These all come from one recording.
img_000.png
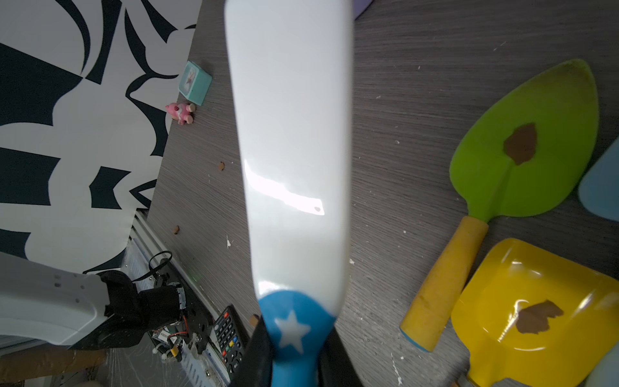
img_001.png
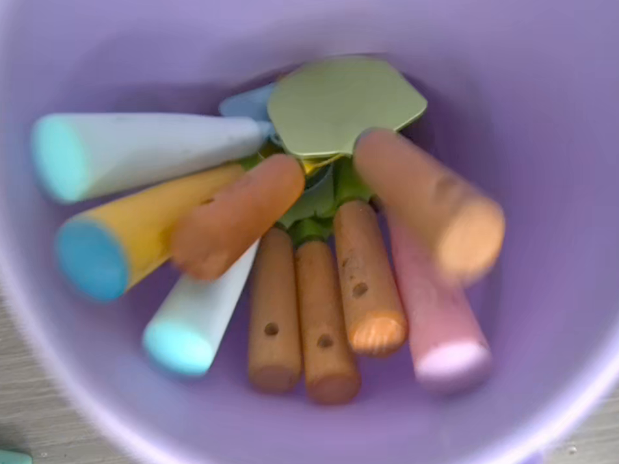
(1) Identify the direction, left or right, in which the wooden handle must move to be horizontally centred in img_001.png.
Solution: Right.
